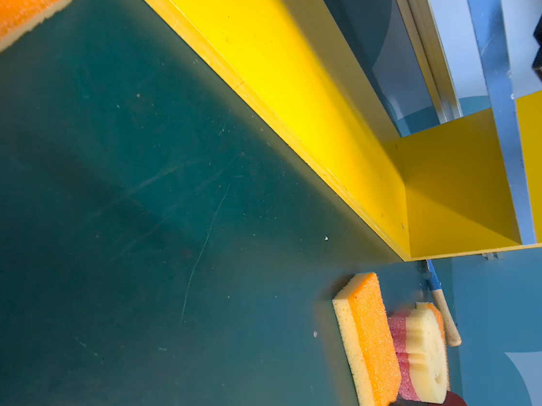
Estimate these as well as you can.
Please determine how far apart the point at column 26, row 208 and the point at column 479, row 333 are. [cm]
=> roughly 93.0 centimetres
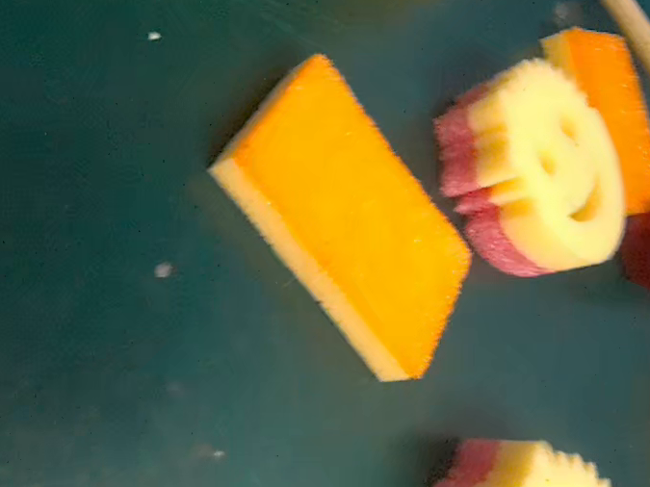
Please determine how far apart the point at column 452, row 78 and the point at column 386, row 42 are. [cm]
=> roughly 5.2 centimetres
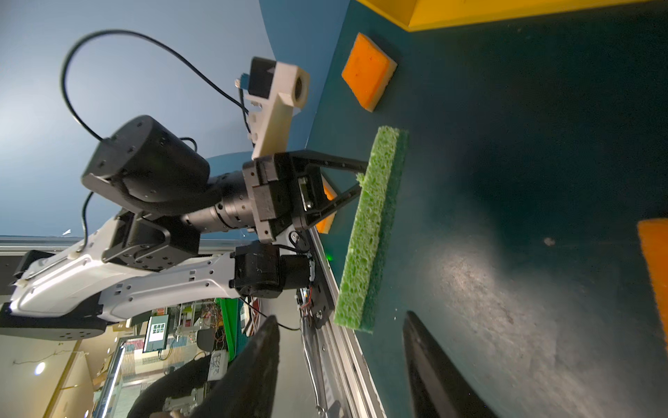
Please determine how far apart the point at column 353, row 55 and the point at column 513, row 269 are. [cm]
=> roughly 36.3 centimetres
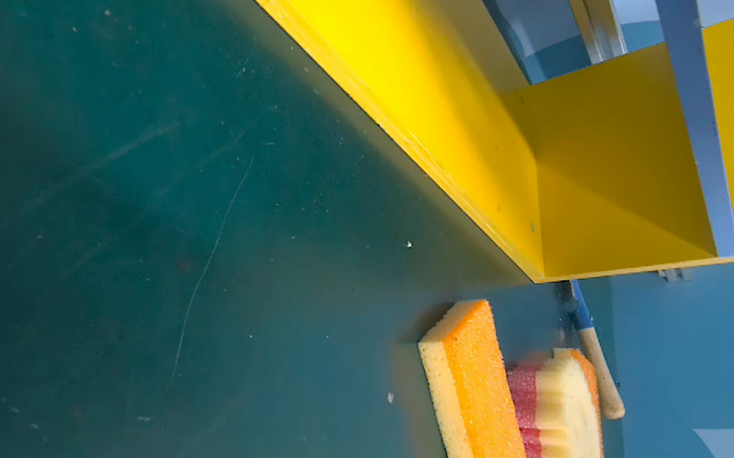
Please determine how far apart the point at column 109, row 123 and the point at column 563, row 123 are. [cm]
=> roughly 48.4 centimetres
